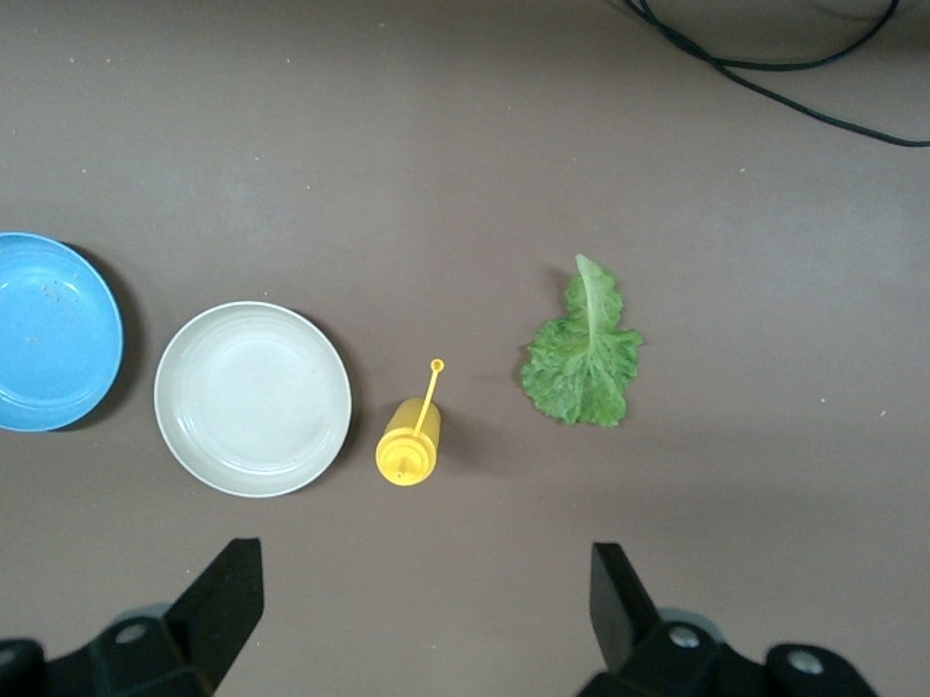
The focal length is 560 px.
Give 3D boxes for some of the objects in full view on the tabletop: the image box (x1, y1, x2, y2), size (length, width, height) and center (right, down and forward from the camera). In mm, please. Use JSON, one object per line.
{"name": "yellow toy cup", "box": [375, 359, 445, 486], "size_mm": [90, 45, 154], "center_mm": [-44, 53, 504]}
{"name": "green lettuce leaf", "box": [522, 254, 644, 425], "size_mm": [152, 109, 38], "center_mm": [125, 2, 555]}
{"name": "white plate", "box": [154, 302, 352, 497], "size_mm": [194, 190, 22], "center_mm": [-214, 52, 574]}

